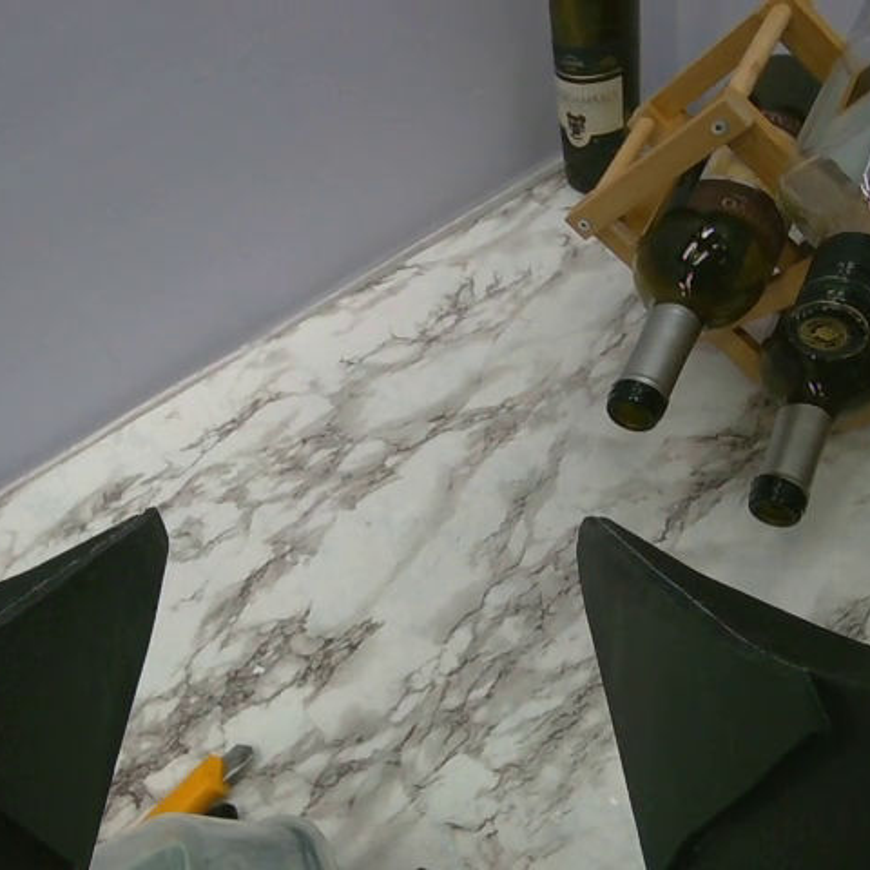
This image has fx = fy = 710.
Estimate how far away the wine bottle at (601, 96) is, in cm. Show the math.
True size ≈ 7.0 cm
Opposite edges: (557, 96), (637, 96)
Size in the image = 637 - 557 = 80 px
Depth = focal length · true size / size in the image = 710 · 7.0 / 80 = 62.1 cm
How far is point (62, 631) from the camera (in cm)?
10.3
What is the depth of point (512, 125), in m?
0.725
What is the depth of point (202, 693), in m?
0.491
